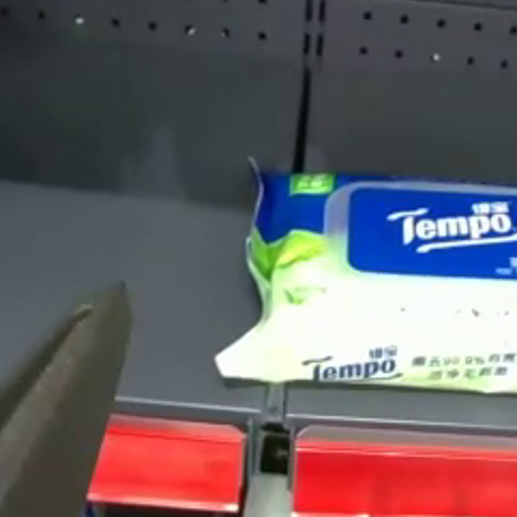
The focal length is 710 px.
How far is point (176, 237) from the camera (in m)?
0.38
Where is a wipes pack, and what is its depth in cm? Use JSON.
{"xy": [447, 286], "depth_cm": 30.0}
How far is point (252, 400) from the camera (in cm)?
31.4
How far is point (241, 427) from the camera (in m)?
0.31
